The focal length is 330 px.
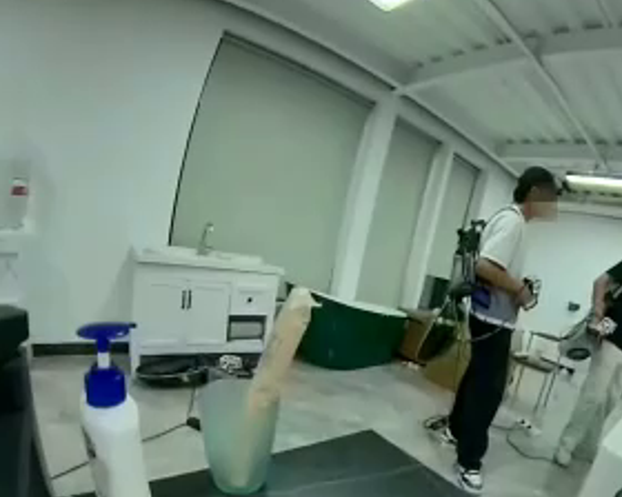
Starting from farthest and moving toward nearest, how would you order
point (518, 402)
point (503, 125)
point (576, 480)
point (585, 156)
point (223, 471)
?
point (503, 125) > point (585, 156) > point (518, 402) > point (576, 480) > point (223, 471)

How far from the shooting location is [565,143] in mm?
3047

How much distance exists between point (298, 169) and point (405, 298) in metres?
1.77

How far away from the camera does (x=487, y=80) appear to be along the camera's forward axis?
8.954ft

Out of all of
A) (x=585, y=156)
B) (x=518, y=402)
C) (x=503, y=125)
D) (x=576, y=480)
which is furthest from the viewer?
(x=503, y=125)

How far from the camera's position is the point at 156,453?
136.5 cm

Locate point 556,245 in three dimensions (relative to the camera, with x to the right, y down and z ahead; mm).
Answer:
(3100, -228, 3654)

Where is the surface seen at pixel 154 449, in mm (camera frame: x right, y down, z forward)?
(-769, 820, 1396)

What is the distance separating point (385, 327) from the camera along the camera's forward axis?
2.92 metres

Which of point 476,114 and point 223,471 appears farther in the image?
point 476,114

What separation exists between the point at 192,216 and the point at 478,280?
2201 mm

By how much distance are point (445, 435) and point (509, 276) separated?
3.492 ft

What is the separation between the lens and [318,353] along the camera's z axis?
2.74 meters

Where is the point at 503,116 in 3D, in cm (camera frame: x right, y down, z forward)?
(184.0, -150.6, 317.8)

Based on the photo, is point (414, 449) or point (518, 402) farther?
point (518, 402)

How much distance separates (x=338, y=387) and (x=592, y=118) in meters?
3.25

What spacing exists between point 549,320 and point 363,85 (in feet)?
11.42

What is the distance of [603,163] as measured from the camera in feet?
8.58

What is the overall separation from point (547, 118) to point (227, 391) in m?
3.72

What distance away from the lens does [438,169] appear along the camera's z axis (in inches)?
145.94

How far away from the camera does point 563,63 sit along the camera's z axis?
79.34 inches

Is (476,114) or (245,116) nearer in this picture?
(245,116)

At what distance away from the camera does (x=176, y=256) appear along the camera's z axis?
230.1 cm
